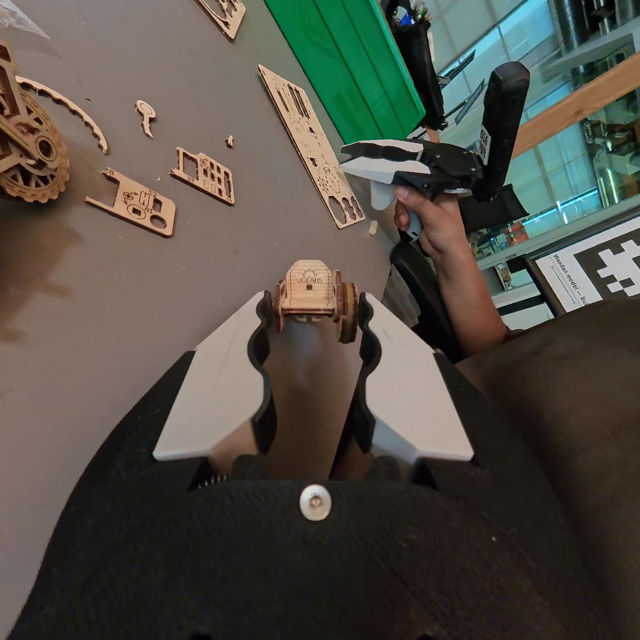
Relative to the camera, the table located at <86, 346> sits at a depth of 9.4 cm.
Relative to the camera, the small wooden subassembly located at <313, 294> sits at a depth of 14.6 cm.
Relative to the camera, the point at <63, 338> sits at a depth of 9.0 cm.
Relative to the camera, the point at <249, 59> sits at a depth of 25.7 cm.
Relative to the camera, the point at <191, 197> sits at a depth of 15.1 cm.
Relative to the camera, the point at <588, 79> sits at a depth of 367.5 cm.
By my estimate, the point at <328, 444> is 16.9 cm from the camera.
